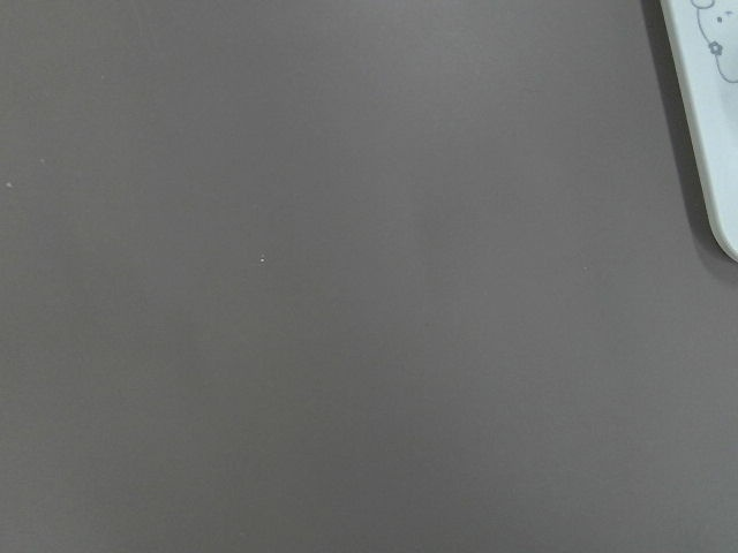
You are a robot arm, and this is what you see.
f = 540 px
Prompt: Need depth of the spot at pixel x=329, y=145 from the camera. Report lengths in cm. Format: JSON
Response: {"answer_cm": 29.1}

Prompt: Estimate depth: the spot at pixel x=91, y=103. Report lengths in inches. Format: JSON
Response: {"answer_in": 10.5}

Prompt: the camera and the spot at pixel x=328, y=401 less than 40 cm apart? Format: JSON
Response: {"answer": true}

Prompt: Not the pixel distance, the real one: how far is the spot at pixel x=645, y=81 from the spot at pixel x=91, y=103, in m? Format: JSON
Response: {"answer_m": 0.320}

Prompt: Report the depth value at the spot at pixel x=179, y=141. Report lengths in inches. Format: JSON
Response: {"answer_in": 10.8}

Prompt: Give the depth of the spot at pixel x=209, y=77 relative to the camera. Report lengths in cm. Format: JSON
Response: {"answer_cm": 28.0}

